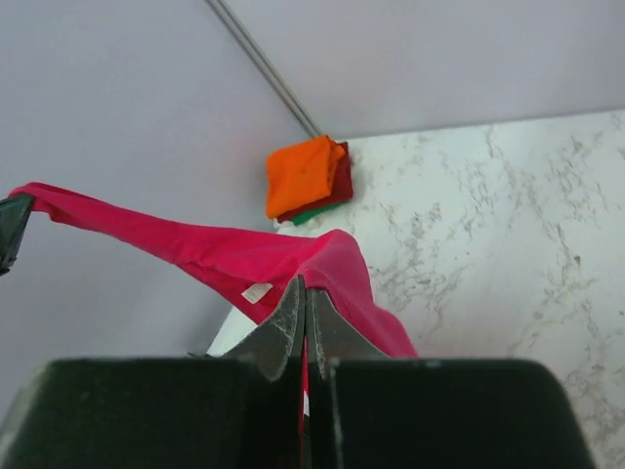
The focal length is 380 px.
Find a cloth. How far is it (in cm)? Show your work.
Location: (303, 168)
Endpoints: (269, 187), (343, 156)
Apparent size = sqrt((343 - 269)**2 + (187 - 156)**2) = 80 px
Real size ~ 20.6 cm
Distance from the camera = focal length * real size / apparent size = 380 * 20.6 / 80 = 97.9 cm
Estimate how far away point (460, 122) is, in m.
0.880
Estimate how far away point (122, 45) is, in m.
0.786
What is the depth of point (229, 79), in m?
0.967
